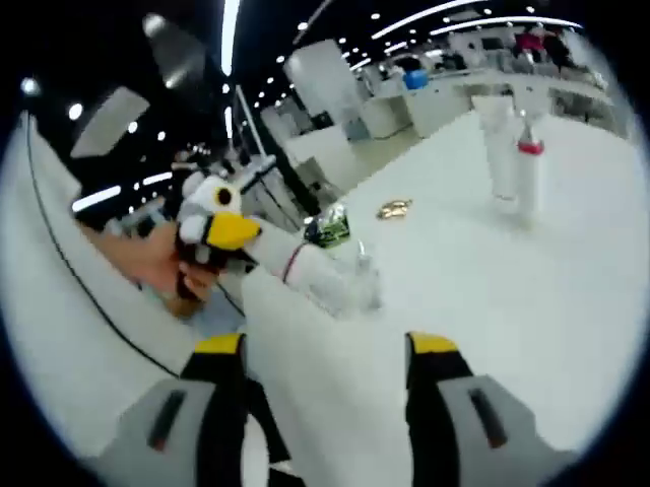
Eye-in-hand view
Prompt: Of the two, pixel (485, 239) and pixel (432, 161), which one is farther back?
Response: Pixel (432, 161).

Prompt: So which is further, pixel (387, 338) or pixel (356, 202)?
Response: Pixel (356, 202).

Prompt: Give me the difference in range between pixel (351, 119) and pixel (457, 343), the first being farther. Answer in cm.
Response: About 360.8 centimeters.

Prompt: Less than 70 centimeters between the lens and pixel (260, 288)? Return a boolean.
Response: True

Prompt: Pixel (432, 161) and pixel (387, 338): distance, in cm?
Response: About 46.3 centimeters.

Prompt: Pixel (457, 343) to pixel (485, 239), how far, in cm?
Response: About 15.8 centimeters.

